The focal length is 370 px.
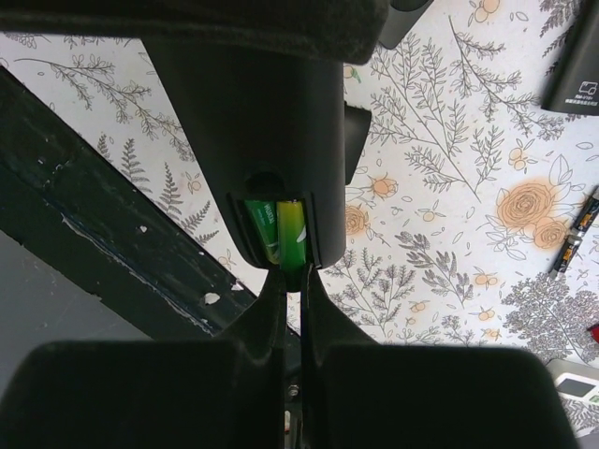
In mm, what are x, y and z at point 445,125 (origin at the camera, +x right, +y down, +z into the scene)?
(103, -73, 260)

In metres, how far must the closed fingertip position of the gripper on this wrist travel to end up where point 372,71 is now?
0.162

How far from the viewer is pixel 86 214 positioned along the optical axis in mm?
302

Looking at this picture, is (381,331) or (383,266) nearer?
(383,266)

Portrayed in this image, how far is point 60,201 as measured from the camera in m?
0.295

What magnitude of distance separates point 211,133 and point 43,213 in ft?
0.909

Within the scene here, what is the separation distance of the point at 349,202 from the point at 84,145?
205 millimetres

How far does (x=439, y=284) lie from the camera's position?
336 mm

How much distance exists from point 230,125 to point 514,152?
0.251 meters

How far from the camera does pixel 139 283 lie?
0.338 metres

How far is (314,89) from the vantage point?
0.279 ft

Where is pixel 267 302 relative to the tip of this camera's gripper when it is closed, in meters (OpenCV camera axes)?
(-0.008, 0.002, -0.046)

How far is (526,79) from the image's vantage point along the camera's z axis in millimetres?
243

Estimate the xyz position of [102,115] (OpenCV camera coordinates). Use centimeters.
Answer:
(-14.0, -8.0, 25.8)

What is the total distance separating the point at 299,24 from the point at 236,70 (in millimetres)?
20

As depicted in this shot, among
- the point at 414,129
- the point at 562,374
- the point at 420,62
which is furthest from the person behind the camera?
the point at 562,374

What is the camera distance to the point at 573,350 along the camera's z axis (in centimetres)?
38.0

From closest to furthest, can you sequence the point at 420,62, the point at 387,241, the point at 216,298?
1. the point at 420,62
2. the point at 387,241
3. the point at 216,298

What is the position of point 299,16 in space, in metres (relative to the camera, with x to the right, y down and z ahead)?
(0.000, -0.038, 0.065)

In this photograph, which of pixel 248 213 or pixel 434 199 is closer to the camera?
pixel 248 213

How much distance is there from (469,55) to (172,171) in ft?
0.730

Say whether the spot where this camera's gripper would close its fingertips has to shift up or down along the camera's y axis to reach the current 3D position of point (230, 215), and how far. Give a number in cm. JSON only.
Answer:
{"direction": "up", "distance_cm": 2.4}

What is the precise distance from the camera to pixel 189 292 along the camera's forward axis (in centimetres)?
34.4

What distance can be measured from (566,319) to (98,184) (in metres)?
0.444

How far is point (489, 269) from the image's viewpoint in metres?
0.326

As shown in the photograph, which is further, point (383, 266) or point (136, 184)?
point (383, 266)

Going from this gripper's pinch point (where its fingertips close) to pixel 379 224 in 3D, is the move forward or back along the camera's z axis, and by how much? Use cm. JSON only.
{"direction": "forward", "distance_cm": 15.4}
